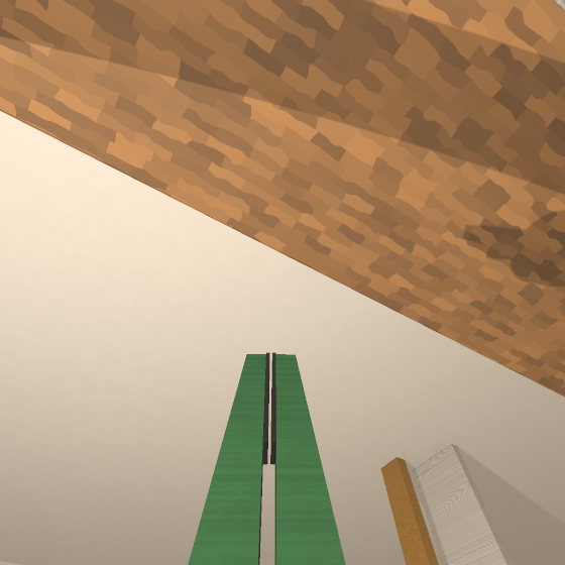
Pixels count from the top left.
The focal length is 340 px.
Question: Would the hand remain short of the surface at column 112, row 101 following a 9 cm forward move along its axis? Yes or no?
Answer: Yes

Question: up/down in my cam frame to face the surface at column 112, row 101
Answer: Up

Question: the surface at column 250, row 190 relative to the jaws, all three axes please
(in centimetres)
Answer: Left: 1.8 cm, up: 0.5 cm and forward: 18.4 cm

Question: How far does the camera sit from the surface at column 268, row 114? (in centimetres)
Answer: Roughly 24.0 cm

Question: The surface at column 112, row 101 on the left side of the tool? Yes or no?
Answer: Yes

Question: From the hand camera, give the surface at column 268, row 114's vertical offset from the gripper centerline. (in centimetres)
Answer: Up: 5.9 cm

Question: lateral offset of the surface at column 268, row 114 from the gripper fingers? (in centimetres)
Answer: Left: 0.3 cm

